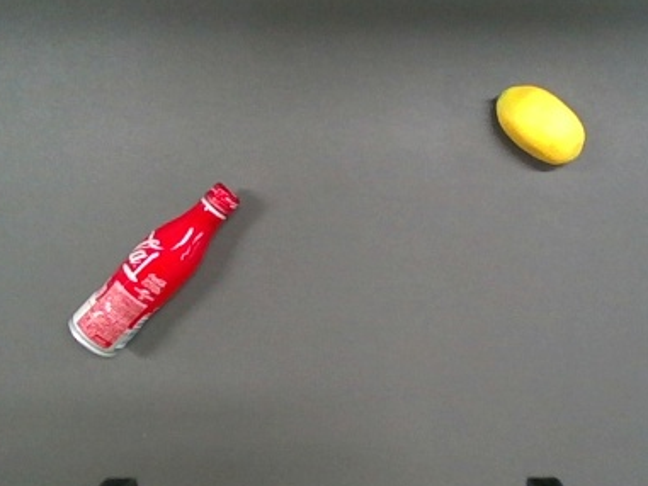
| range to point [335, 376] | 60.2 cm. |
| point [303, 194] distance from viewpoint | 58.6 cm. |
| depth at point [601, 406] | 59.3 cm. |
